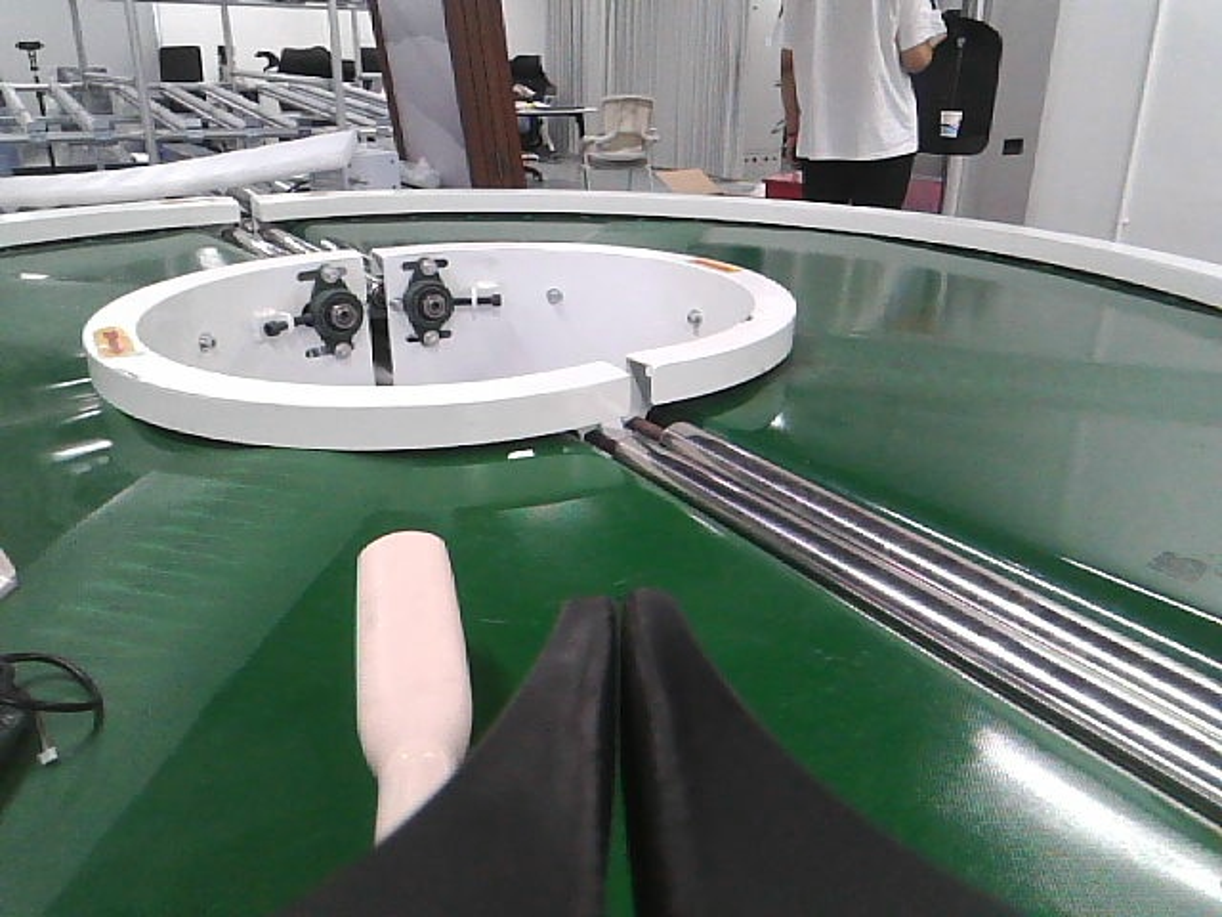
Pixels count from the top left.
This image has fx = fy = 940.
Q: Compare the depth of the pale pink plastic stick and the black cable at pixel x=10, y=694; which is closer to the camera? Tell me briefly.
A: The pale pink plastic stick is closest.
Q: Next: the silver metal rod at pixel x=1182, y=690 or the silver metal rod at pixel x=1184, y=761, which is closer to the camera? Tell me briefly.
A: The silver metal rod at pixel x=1184, y=761 is the nearer one.
